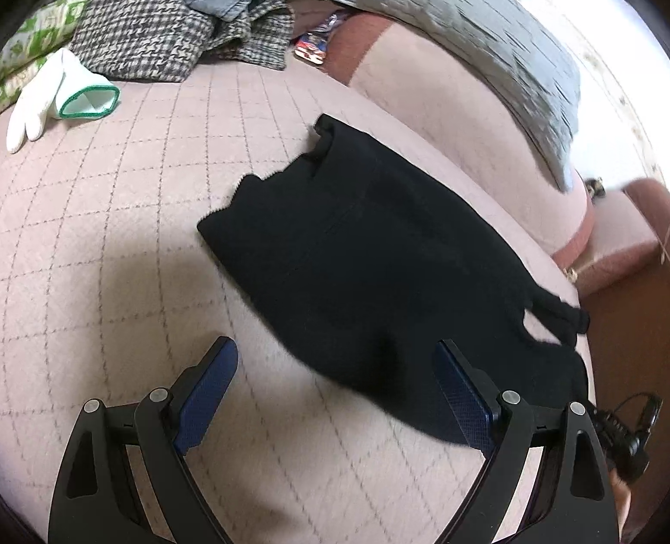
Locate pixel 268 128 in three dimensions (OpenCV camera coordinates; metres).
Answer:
(-0.063, -0.136, 0.220)

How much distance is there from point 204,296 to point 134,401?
0.210 ft

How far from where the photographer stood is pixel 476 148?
440mm

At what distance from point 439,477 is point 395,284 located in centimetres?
13.9

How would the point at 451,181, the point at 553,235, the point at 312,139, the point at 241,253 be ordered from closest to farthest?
the point at 241,253 → the point at 312,139 → the point at 451,181 → the point at 553,235

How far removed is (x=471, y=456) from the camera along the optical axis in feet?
0.470

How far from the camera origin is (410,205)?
21.9 cm

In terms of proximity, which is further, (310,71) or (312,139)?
(310,71)

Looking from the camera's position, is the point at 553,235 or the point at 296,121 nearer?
the point at 296,121

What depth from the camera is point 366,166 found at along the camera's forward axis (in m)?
0.213

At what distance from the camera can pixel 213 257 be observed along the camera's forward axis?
13.7 centimetres

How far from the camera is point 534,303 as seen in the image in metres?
0.280

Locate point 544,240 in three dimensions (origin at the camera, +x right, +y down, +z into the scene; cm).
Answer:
(51.2, -7.9, 50.1)

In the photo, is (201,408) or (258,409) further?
(258,409)

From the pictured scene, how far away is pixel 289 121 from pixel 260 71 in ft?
0.513

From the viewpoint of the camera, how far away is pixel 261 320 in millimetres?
133

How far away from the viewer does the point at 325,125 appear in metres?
0.226

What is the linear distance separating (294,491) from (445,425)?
103mm

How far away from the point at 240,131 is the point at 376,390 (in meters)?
0.228

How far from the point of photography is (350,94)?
0.375 m

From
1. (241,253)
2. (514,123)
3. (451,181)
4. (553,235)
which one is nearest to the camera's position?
(241,253)

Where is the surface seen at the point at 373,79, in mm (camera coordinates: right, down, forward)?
(74, -375, 417)

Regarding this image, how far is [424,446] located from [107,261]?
213 millimetres
